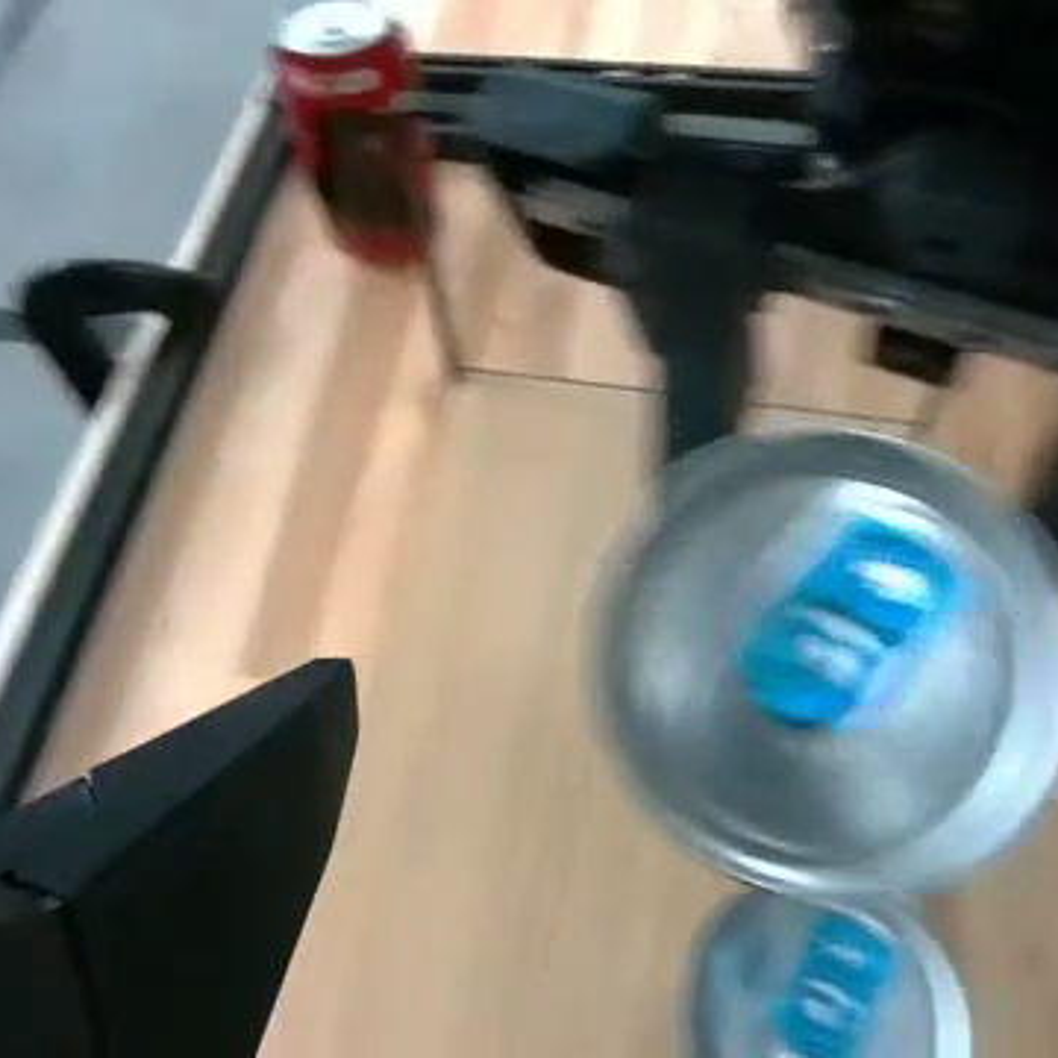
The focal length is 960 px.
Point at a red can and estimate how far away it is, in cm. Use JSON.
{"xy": [339, 48], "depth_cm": 41.6}
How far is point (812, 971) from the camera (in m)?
0.175
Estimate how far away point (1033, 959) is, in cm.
33.6
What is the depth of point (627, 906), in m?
0.306
